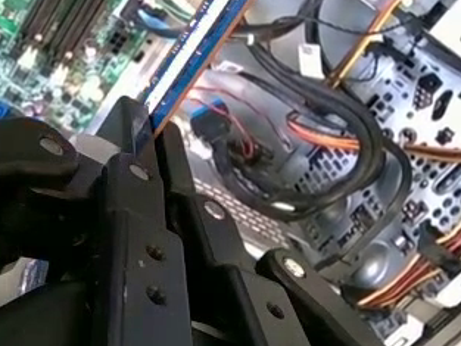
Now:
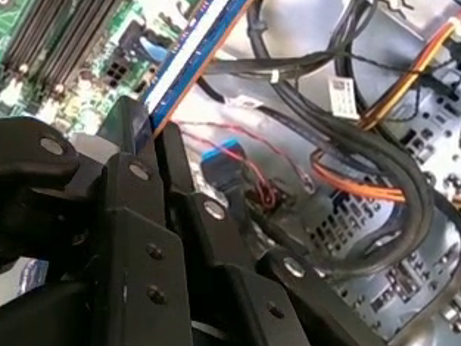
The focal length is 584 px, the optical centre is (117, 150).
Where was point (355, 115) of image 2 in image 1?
[321, 75]
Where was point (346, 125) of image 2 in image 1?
[313, 84]
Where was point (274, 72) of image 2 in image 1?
[250, 36]
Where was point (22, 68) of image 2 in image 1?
[37, 37]
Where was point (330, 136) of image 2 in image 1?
[303, 97]
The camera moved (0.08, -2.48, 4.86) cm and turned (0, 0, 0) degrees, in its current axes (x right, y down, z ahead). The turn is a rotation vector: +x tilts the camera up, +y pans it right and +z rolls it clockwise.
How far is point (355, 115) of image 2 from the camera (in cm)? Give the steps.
In image 1: (321, 75)
Lens distortion: small
Corrected for the turn = (321, 75) rotated by (0, 0, 0) degrees = (321, 75)
Parallax in y = 75 - 115 = -40 px
Pixels from centre = 75 - 150 = -75 px
Depth = (focal length * move down - pixels from centre * move ahead) / parallax = (584 * (-2.48) - (-75) * 4.86) / (-40) = (-1448.32 - (-364.5)) / (-40) = -1083.82 / (-40) = 27.1 cm
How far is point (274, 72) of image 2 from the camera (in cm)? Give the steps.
In image 1: (250, 36)
Lens distortion: small
Corrected for the turn = (250, 36) rotated by (0, 0, 0) degrees = (250, 36)
Parallax in y = 36 - 72 = -36 px
Pixels from centre = 36 - 150 = -114 px
Depth = (focal length * move down - pixels from centre * move ahead) / parallax = (584 * (-2.48) - (-114) * 4.86) / (-36) = (-1448.32 - (-554.04)) / (-36) = -894.28 / (-36) = 24.8 cm
